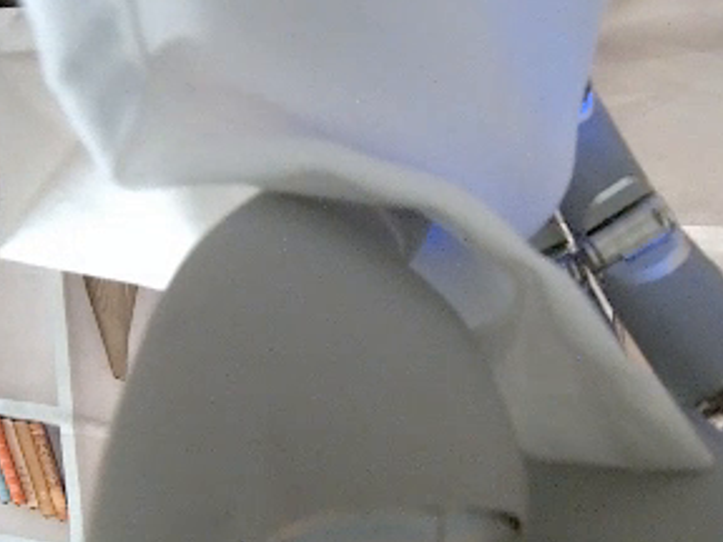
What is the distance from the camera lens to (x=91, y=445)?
0.609 m

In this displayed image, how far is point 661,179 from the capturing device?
441mm

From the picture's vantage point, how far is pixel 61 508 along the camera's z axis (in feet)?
2.061

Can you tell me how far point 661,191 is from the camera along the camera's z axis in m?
0.443

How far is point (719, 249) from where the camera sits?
0.427m

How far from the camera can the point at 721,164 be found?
0.421 meters

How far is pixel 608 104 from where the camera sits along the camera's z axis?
45.4 centimetres

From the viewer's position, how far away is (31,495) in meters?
0.638
